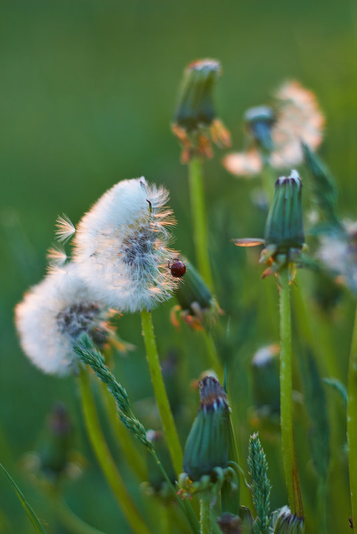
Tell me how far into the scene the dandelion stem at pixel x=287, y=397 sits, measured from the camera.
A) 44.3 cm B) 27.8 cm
B

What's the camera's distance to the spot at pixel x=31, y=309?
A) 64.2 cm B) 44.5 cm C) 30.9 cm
C

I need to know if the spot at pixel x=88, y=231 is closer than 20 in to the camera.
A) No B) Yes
B

